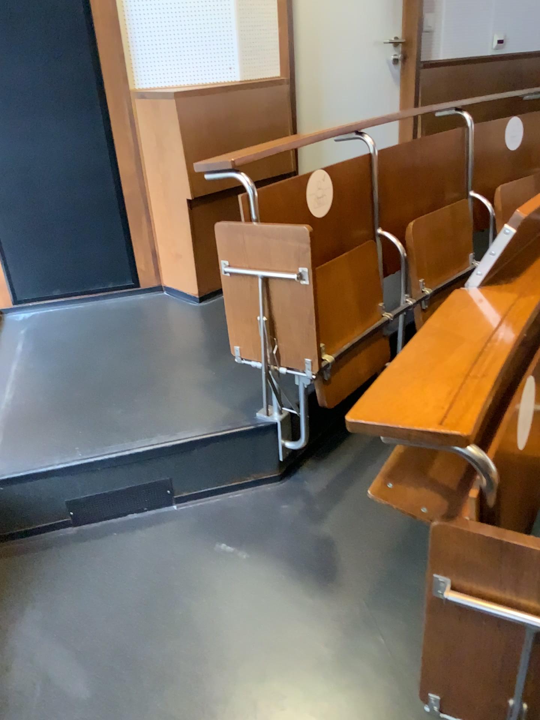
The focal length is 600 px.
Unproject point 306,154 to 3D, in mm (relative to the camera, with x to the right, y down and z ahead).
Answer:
(152, -796, 2402)

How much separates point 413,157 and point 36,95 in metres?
1.53

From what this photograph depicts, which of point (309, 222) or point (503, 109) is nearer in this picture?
point (309, 222)

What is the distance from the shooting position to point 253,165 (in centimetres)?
251

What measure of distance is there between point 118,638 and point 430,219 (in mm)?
1794

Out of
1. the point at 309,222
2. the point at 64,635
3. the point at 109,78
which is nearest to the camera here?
the point at 64,635

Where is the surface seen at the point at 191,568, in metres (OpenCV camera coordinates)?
(-0.21, 0.59, 1.63)

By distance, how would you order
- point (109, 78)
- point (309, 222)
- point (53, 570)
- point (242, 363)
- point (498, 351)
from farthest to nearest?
point (109, 78), point (242, 363), point (309, 222), point (53, 570), point (498, 351)

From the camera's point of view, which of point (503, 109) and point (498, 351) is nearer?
point (498, 351)

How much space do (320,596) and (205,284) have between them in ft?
5.30

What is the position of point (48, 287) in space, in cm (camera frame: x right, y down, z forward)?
(-102, -30, 276)

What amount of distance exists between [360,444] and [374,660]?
878 millimetres

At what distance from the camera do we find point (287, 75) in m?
2.78

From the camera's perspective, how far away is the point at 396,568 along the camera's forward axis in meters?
1.58

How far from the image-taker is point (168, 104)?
245cm

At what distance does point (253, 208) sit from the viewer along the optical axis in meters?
1.77

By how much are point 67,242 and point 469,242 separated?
5.75 ft

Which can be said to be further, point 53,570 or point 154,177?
point 154,177

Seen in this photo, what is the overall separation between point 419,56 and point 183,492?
9.12 ft

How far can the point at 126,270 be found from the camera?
2.83 m

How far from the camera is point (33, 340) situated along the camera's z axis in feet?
8.16

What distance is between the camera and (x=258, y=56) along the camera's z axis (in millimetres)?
2662

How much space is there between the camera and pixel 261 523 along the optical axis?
5.81ft
